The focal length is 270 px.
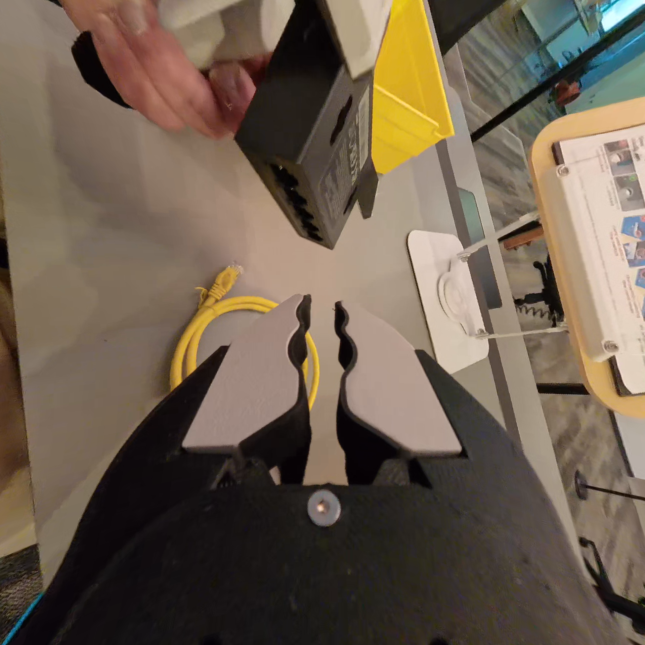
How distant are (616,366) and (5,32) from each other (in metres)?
0.574

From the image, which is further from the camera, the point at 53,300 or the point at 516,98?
the point at 516,98

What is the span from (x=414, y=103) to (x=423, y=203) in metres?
0.142

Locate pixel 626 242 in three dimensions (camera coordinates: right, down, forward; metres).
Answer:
(0.322, -0.085, 0.286)

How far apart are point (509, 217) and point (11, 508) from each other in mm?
3457

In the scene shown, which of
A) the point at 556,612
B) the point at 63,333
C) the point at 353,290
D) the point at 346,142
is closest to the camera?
the point at 556,612

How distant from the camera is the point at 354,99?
9.4 cm

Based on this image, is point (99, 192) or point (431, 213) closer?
point (99, 192)

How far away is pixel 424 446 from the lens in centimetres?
6.4

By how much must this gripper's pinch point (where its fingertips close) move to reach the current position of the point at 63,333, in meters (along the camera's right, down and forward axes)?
(-0.165, 0.017, 0.028)

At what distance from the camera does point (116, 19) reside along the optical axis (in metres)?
0.113

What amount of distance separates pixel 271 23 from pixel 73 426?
24.1 centimetres

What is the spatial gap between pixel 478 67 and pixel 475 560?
14.596 ft

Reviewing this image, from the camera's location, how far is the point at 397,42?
0.375m

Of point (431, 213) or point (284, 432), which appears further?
point (431, 213)

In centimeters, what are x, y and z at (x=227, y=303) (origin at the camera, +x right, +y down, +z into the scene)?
(-7.8, -1.6, 22.4)

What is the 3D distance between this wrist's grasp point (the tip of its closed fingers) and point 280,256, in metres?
0.151

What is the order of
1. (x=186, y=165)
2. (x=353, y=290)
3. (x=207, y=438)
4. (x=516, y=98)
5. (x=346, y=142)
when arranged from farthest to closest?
1. (x=516, y=98)
2. (x=353, y=290)
3. (x=186, y=165)
4. (x=346, y=142)
5. (x=207, y=438)

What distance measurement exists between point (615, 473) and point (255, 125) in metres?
4.927

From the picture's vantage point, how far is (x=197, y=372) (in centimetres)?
8.3

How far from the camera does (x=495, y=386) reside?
1.589 ft

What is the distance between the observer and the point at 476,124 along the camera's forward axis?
2.624m

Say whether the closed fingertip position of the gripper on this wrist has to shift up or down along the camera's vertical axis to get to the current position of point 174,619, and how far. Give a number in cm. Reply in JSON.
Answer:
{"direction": "down", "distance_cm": 5.1}

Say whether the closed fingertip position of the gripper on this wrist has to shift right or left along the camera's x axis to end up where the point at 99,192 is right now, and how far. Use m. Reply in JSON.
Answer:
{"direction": "left", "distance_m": 0.163}

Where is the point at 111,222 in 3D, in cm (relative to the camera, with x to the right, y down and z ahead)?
(-15.4, -7.3, 19.8)

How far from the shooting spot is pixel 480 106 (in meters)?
2.793

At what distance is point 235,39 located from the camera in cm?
12.1
